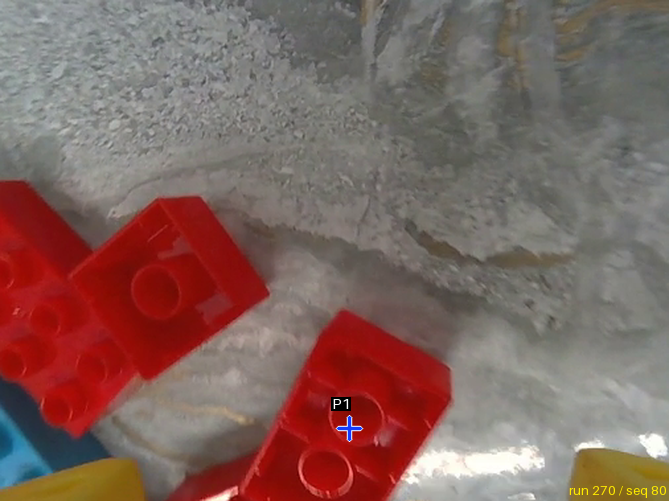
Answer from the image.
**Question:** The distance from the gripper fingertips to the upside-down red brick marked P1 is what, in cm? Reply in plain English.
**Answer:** 2.3 cm away.

